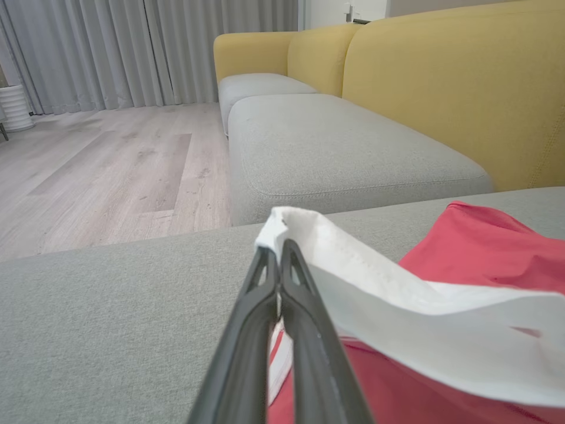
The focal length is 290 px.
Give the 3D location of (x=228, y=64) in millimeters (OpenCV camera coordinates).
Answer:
(-474, -1280, 2516)

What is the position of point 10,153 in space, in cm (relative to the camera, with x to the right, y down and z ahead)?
(-184.6, -39.6, 185.8)

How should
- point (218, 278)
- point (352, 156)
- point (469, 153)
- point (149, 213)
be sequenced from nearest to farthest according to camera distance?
point (218, 278) → point (352, 156) → point (469, 153) → point (149, 213)

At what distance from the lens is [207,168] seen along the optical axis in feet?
5.081

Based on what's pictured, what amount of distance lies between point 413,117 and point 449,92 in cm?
16.0

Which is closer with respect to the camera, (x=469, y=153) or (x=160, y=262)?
(x=160, y=262)

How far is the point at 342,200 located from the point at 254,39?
94.31 inches

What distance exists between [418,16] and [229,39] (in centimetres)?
189.1

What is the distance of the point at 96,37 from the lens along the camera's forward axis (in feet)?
9.351

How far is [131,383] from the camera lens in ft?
0.610

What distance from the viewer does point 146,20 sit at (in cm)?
287.9

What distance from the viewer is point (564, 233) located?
1.081ft

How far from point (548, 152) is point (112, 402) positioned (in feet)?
2.690

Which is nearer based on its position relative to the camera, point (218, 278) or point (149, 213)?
point (218, 278)

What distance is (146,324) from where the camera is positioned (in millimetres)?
229

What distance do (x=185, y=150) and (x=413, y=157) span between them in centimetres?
151.8

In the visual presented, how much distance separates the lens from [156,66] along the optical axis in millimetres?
3085

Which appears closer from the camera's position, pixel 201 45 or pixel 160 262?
pixel 160 262

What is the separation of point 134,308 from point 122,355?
47 millimetres

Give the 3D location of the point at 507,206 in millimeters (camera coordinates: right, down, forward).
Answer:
(316, -7, 401)

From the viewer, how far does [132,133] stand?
223.5 centimetres

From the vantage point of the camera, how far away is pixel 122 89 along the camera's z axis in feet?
10.183

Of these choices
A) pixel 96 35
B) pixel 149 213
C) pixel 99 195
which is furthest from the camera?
pixel 96 35
